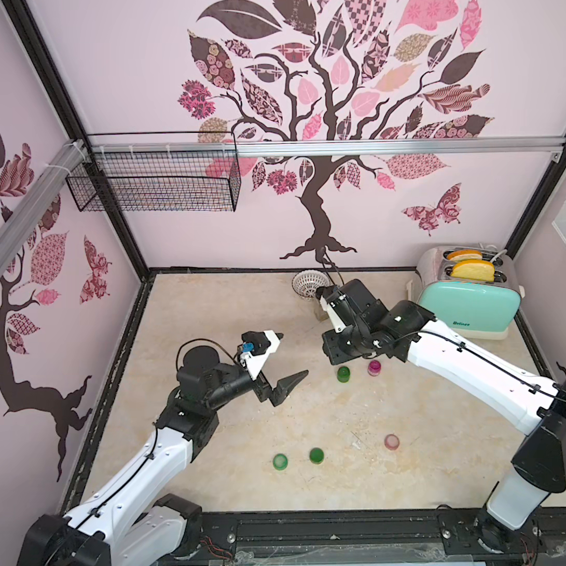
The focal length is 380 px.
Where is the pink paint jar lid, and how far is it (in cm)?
(391, 442), 87.7 cm
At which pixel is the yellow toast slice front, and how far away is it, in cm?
(479, 270), 95.3 cm
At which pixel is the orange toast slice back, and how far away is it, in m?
(460, 254), 0.987 m
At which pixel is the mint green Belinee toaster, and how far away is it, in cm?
(472, 291), 97.0 cm
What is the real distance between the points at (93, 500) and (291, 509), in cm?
45.1
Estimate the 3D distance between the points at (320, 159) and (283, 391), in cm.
63.1
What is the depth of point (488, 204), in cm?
111.0
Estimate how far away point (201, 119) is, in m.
0.904
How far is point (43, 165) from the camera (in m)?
0.808
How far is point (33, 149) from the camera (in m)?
0.775
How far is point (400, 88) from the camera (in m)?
0.855
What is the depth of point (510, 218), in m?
1.139
